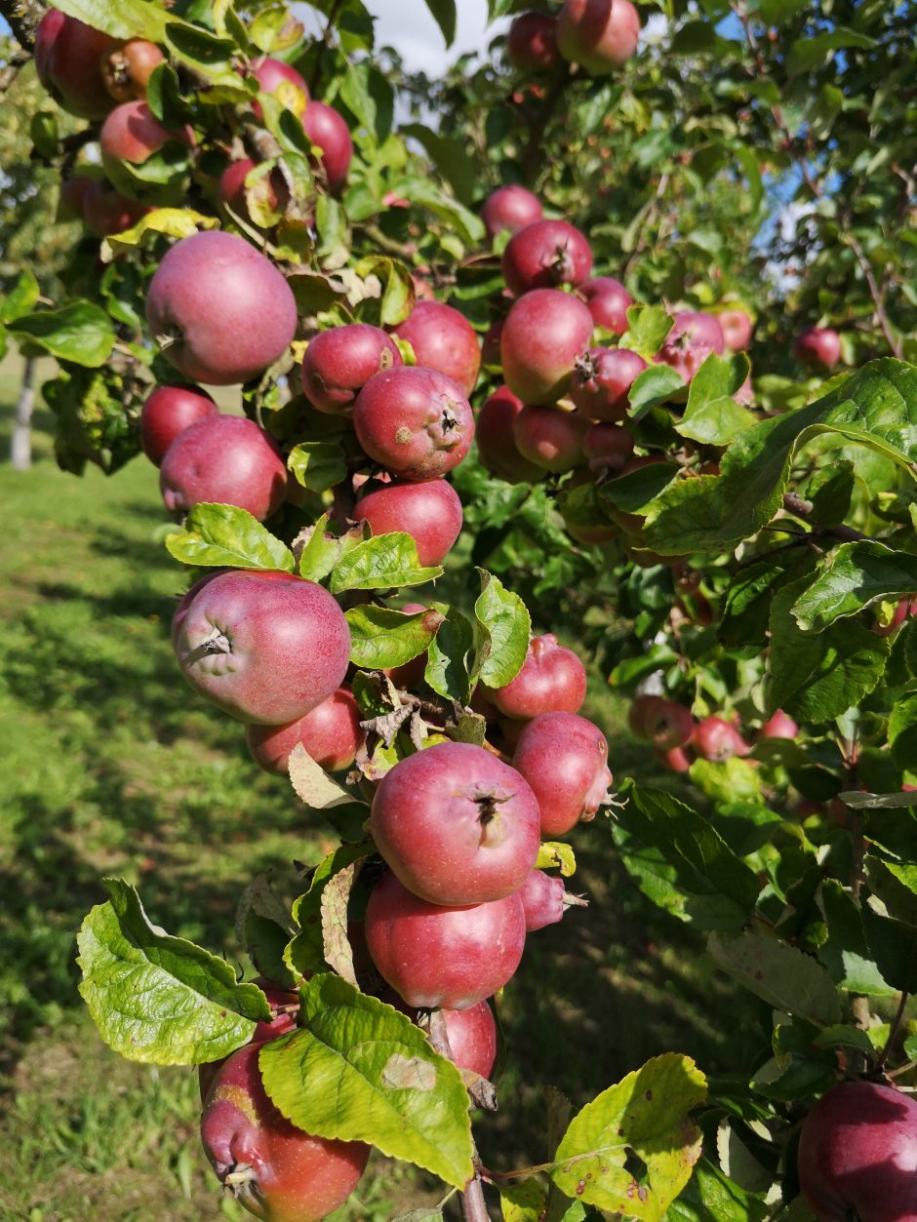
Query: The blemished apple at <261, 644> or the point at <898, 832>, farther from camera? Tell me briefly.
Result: The point at <898, 832> is further.
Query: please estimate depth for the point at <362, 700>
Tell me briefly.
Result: Around 474 millimetres.
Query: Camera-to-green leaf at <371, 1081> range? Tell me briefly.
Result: Around 375 millimetres.
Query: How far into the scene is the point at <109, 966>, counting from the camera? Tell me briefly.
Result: Estimated at 412 millimetres.
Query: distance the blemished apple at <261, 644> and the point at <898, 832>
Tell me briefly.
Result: 302 millimetres
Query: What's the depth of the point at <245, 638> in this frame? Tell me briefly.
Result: Approximately 418 millimetres.
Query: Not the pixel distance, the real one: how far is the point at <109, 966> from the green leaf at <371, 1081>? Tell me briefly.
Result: Roughly 107 millimetres.
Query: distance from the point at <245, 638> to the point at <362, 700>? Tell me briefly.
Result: 73 millimetres or so.
